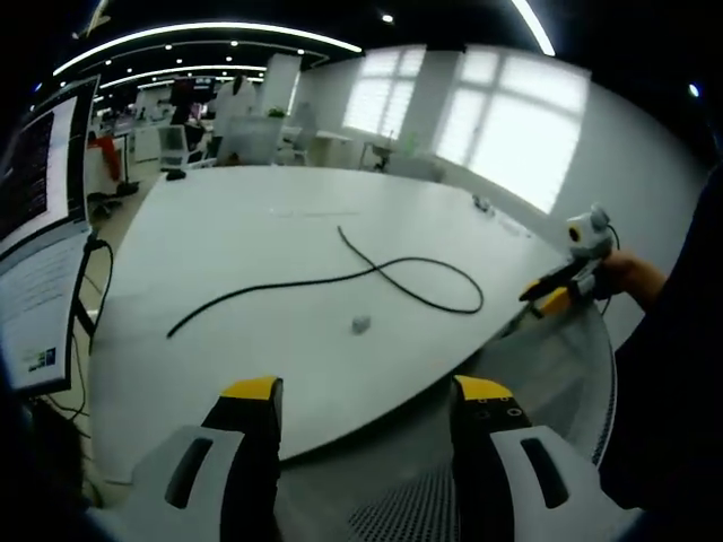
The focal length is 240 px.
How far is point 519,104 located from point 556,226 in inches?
53.32

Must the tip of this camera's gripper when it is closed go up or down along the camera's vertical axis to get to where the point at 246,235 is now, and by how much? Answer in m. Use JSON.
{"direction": "up", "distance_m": 0.150}

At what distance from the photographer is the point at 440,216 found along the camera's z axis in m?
1.05

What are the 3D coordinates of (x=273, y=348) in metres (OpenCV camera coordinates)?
(-0.131, 0.108, 0.313)

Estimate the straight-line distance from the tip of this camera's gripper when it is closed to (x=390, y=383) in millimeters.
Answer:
228

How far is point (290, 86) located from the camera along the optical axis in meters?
3.87

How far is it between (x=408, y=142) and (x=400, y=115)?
52.5 centimetres

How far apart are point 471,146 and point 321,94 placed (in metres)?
3.85

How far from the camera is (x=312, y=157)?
121.41 inches

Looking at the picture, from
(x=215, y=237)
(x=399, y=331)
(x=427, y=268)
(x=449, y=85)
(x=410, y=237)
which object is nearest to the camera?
(x=399, y=331)

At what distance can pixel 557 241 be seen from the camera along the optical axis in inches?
67.82

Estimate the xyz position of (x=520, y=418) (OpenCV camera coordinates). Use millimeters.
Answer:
(57, 53, 61)

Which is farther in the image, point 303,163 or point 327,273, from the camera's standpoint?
point 303,163

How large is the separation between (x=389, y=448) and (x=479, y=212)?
1528mm

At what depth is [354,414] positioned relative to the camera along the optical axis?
26.5 cm

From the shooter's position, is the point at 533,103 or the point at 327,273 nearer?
the point at 327,273

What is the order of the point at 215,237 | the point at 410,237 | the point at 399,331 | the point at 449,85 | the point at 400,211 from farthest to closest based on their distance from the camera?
the point at 449,85
the point at 400,211
the point at 410,237
the point at 215,237
the point at 399,331

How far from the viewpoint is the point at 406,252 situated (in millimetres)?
654

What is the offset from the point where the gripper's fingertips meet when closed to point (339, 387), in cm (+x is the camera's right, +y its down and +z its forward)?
(-3.8, 9.5, 17.7)

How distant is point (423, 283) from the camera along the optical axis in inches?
21.71

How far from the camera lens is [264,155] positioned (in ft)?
4.41

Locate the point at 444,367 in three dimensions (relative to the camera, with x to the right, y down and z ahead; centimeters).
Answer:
(13.3, 15.8, 36.3)

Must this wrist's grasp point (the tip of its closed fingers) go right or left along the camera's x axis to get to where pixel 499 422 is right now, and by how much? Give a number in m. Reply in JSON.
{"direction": "right", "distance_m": 0.044}

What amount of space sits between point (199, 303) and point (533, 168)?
2.67 meters

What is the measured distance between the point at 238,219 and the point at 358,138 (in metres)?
3.64

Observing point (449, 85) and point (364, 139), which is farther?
point (364, 139)

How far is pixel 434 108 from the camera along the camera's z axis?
2417mm
